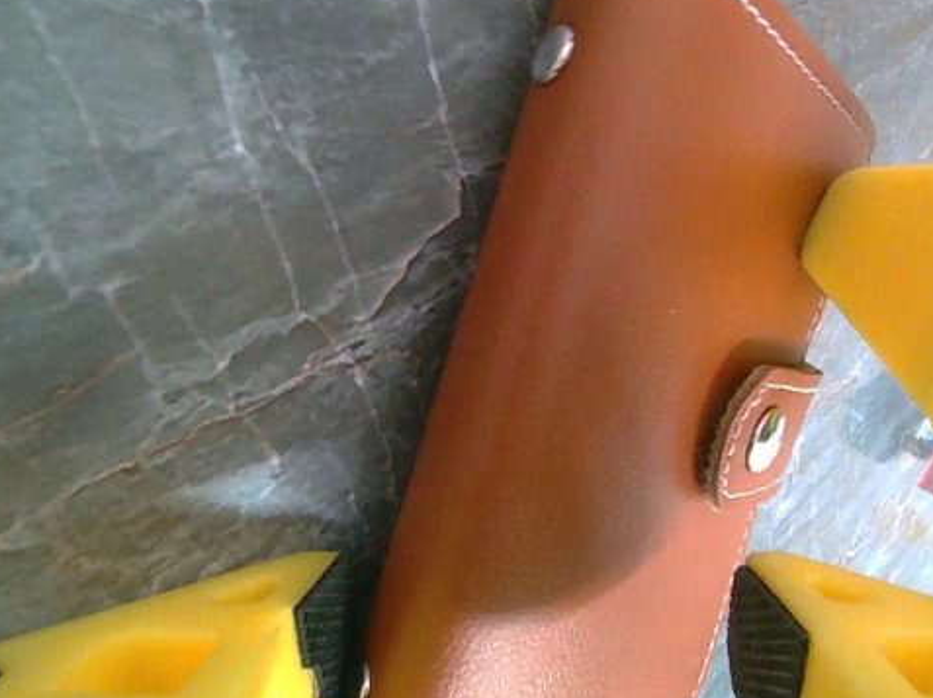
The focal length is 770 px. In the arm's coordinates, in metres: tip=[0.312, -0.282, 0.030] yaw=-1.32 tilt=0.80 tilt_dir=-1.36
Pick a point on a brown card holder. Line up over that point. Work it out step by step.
Brown card holder: at (640, 317)
Spot straight below the gripper: (542, 585)
Gap right in the picture ≈ 0.015 m
Gap up in the picture ≈ 0.032 m
Picture right, in the arm's axes = (cos(yaw), sin(yaw)) = (cos(-1.32), sin(-1.32)) = (0.248, -0.969)
Picture up, in the arm's axes = (-sin(yaw), cos(yaw)) = (0.969, 0.248)
Move = gap right × picture right + gap up × picture up = 0.015 × (0.248, -0.969) + 0.032 × (0.969, 0.248) = (0.035, -0.007) m
New position = tip + move = (0.312, -0.282) + (0.035, -0.007) = (0.347, -0.289) m
Distance to move = √(0.035² + (-0.007)²) = 0.036 m
Lined up before the move (within 0.02 m)? 0.036 ≥ 0.02, so no
